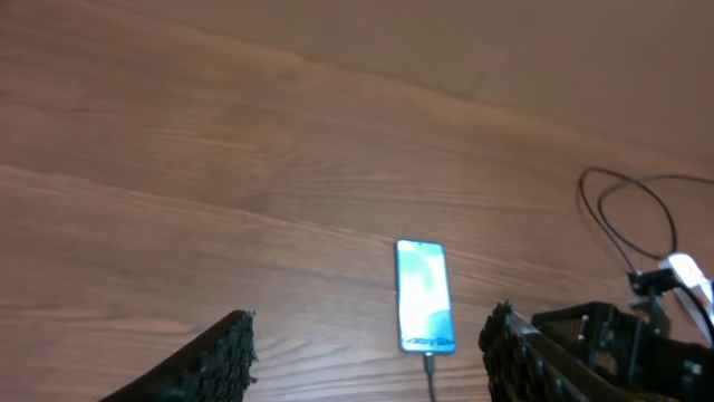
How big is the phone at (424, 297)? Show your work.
Actual size ≈ 15.7 cm
Opposite edges: (420, 241), (429, 352)
Size in the image = √((429 - 420)² + (352 - 241)²) = 111 px
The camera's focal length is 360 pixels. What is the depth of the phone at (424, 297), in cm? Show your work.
Depth = focal length × actual size / size in the image = 360 × 15.7 / 111 = 50.9 cm
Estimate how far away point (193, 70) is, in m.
0.629
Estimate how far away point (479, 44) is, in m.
0.683
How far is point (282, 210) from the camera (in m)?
0.530
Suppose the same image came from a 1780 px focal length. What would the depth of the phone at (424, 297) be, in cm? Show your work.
Depth = focal length × actual size / size in the image = 1780 × 15.7 / 111 = 251.8 cm
